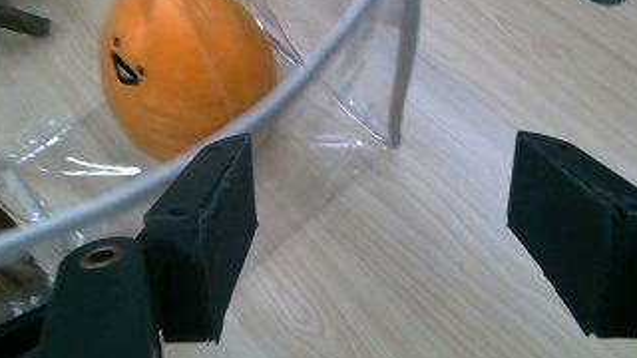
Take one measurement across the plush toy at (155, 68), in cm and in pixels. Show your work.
Physical span ≈ 10.3 cm
Edges: (108, 100), (244, 10)
Apparent span = √((244 − 108)² + (100 − 10)²) = 163 px
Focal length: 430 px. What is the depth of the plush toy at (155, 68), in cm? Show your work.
Distance = focal length × physical span ÷ apparent span = 430 × 10.3 ÷ 163 = 27.2 cm
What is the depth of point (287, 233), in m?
0.322
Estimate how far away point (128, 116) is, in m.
0.270
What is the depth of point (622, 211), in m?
0.068
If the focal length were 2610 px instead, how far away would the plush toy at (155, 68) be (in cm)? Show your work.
Distance = focal length × physical span ÷ apparent span = 2610 × 10.3 ÷ 163 = 164.9 cm
